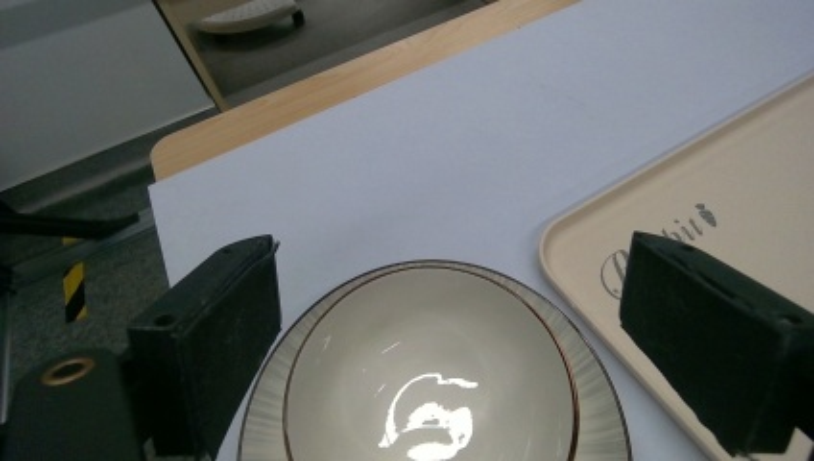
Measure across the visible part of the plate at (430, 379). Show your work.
Real size ≈ 14.2 cm
Edge pixels: (294, 363), (565, 363)
Size in pixels = 565 − 294 = 271 px
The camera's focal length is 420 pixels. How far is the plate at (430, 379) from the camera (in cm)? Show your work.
Distance = focal length × real size / size in pixels = 420 × 14.2 / 271 = 22.0 cm
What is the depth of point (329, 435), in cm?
21.1
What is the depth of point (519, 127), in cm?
35.5
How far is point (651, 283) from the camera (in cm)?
8.7
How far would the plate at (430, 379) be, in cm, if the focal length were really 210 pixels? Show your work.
Distance = focal length × real size / size in pixels = 210 × 14.2 / 271 = 11.0 cm
